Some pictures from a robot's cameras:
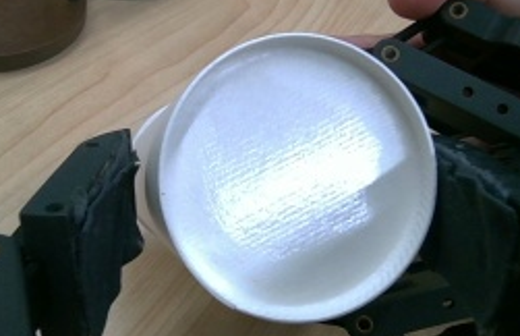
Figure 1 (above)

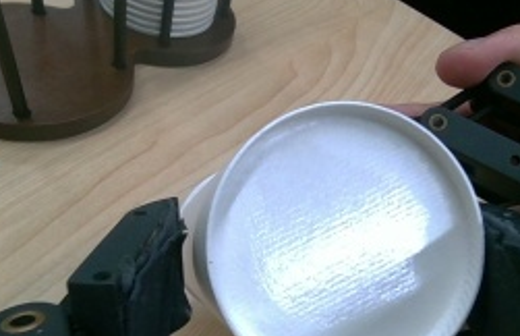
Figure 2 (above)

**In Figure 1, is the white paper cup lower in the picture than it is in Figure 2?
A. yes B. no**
B

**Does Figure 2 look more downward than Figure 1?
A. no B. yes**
A

